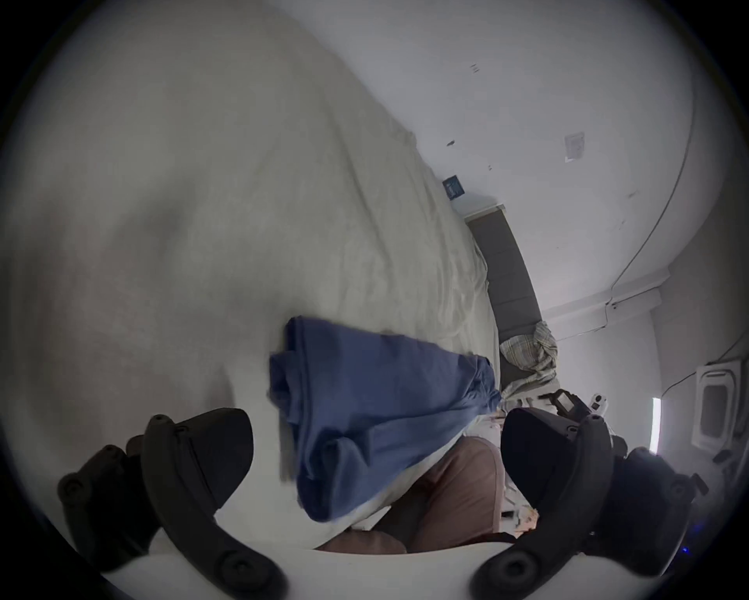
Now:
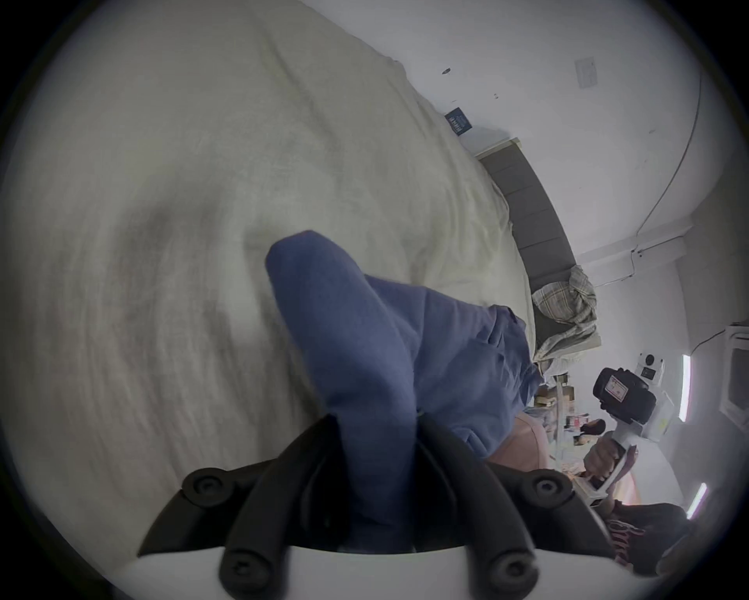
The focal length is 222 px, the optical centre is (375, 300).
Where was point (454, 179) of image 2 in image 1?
[444, 256]
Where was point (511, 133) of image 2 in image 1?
[498, 199]
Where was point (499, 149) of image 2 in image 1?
[486, 214]
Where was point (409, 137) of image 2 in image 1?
[418, 230]
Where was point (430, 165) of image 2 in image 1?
[429, 251]
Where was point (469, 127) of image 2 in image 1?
[462, 192]
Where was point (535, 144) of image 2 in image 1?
[519, 209]
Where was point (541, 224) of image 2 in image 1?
[514, 285]
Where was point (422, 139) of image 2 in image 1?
[425, 227]
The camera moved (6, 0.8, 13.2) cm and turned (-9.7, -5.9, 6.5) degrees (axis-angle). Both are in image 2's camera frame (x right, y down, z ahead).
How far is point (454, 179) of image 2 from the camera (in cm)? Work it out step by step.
Same point in image 1: (444, 256)
Lens distortion: too large to triangulate
Depth ≈ 37.0 cm
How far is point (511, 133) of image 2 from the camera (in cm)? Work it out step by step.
Same point in image 1: (498, 199)
Lens distortion: too large to triangulate
Depth ≈ 90.9 cm
